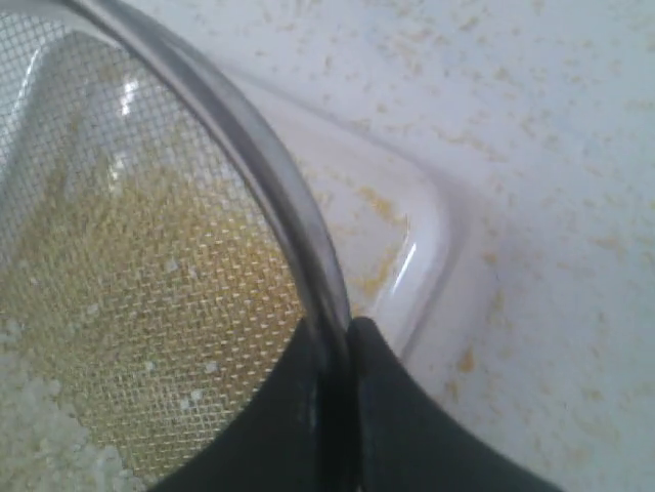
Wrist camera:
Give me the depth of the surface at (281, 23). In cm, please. Approx. 20.6 centimeters
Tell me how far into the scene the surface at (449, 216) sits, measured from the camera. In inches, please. Approx. 8.2 inches
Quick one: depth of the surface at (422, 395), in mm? Approx. 83 millimeters
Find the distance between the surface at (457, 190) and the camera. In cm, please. Approx. 20.6 centimeters
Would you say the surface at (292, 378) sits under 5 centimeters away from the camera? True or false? False
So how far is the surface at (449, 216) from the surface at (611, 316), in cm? Approx. 7.6 centimeters
